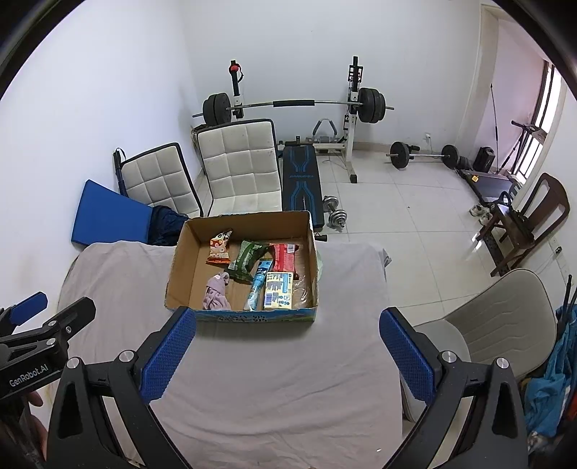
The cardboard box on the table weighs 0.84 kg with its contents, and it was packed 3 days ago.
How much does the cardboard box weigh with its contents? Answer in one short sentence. The box weighs 0.84 kg with its contents.
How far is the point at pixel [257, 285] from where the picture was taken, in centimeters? 51.3 cm
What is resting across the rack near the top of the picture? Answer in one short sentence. It is a barbell with black weight plates.
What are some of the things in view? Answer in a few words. Cardboard box, snack packets, chairs, barbells, weight bench
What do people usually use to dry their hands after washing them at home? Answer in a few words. A hand towel
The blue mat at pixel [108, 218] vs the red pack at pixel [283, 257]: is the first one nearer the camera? no
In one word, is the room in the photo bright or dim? Bright
